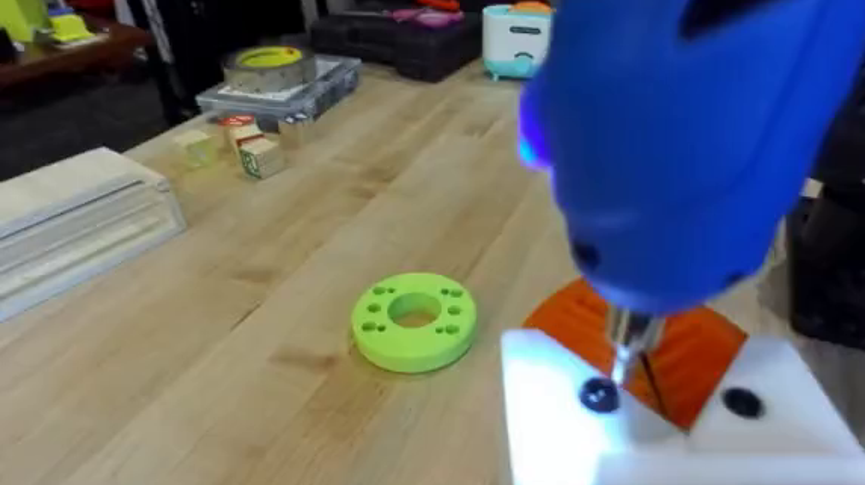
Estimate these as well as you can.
The round green disc at pixel [415, 312] measures 8.6 cm across.
